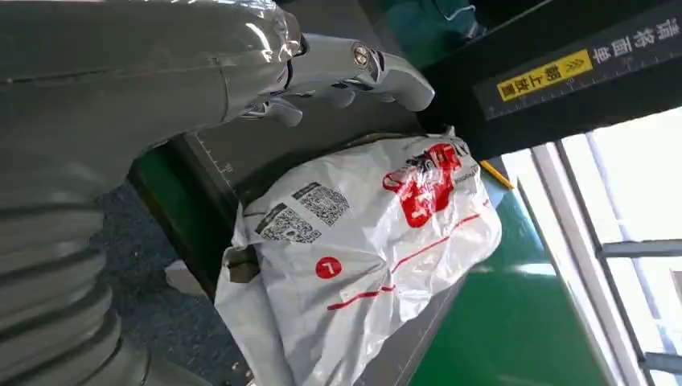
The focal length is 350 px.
For point (287, 206) versus point (461, 88), closer to the camera is point (287, 206).
The additional distance from the camera to point (615, 64), beyond point (218, 233), is 4.9 cm.
Given point (219, 149) and point (334, 352), the farther one from the lens is point (219, 149).
